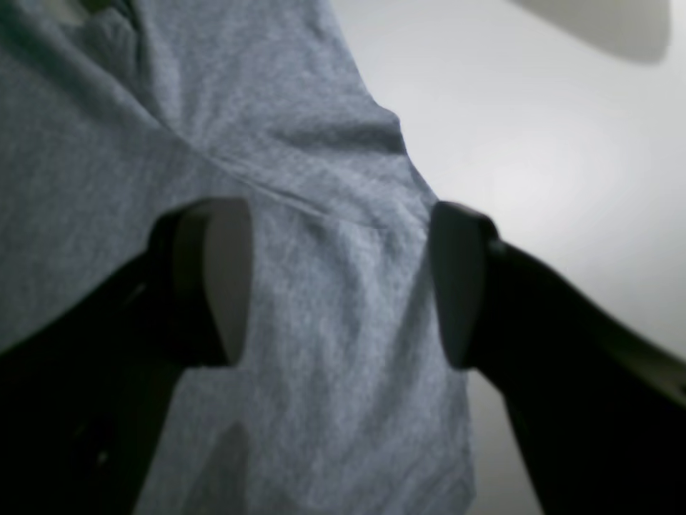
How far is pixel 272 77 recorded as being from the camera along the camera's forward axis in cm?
25.7

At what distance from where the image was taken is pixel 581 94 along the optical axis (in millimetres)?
347

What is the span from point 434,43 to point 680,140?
0.907 feet

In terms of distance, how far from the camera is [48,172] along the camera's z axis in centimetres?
20.7

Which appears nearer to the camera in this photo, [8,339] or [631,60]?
[8,339]

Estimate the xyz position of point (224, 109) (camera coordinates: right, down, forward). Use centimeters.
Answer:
(-7.4, -9.2, 24.4)

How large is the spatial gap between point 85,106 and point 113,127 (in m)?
0.018

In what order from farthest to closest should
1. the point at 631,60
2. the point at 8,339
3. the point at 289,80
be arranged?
the point at 631,60
the point at 289,80
the point at 8,339

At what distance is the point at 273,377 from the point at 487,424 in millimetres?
150

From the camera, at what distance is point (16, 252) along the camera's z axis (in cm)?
19.7

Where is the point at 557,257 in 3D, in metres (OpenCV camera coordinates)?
(0.169, 0.000, 0.308)

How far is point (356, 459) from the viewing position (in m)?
0.230

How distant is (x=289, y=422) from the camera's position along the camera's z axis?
0.727 feet

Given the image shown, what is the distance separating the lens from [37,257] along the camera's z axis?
19.9 cm

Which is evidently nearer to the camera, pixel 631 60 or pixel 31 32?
pixel 31 32

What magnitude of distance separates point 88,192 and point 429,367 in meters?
0.225

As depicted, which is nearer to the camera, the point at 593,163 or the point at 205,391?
the point at 205,391

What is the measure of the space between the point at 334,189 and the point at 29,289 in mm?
175

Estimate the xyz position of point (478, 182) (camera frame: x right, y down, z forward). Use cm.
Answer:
(10.2, -5.6, 29.5)

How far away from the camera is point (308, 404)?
227 mm

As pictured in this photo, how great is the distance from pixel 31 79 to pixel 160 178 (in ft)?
0.278

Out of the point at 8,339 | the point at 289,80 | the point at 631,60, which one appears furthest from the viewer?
the point at 631,60

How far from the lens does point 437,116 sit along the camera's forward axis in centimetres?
29.4
